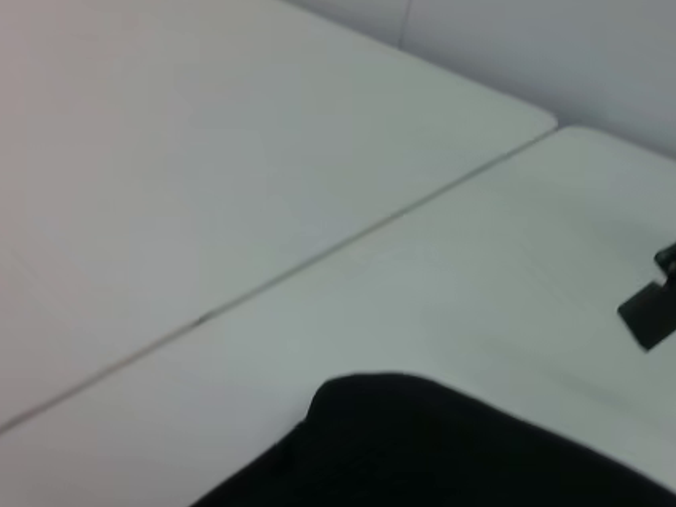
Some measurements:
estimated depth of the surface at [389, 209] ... 62.7 centimeters.
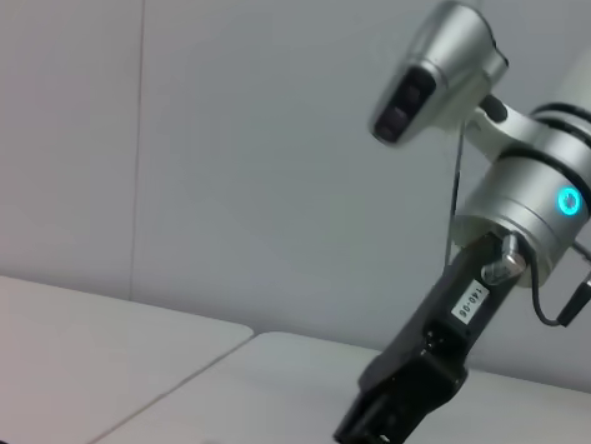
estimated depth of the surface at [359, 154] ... 80.1 centimeters.
